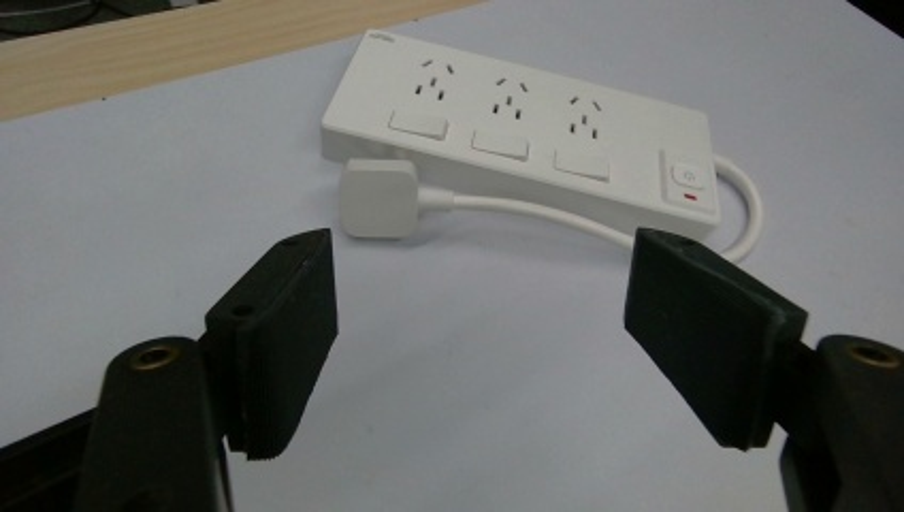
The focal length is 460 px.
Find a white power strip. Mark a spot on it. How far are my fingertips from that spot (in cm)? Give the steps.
Where the fingertips would meet: at (491, 287), depth ≈ 11.4 cm
White power strip: at (517, 133), depth ≈ 25.0 cm
Ahead = object depth - fingertip depth = 25.0 - 11.4 = 13.6 cm
Right of the fingertips ≈ 2.5 cm
Down from the fingertips ≈ -7.4 cm
Total distance = √(ahead² + right² + down²) = √(13.6² + 2.5² + (-7.4)²) = 15.7 cm
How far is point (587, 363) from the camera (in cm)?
21.6
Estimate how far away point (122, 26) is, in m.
0.317
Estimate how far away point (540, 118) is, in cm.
25.8
